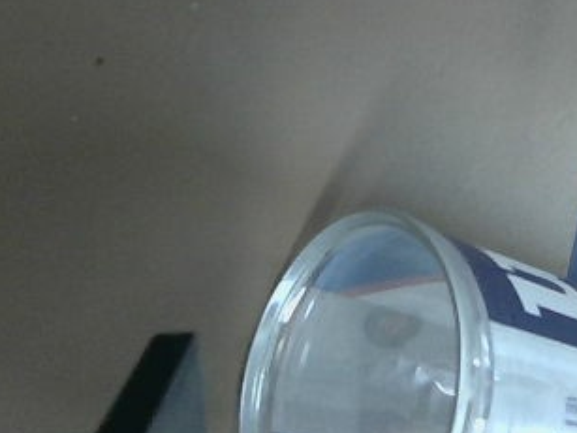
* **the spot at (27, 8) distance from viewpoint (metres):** 0.180
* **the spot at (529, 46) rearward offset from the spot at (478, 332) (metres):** 0.068
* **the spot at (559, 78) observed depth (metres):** 0.248
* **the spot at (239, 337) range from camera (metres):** 0.226
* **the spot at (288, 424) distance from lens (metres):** 0.224
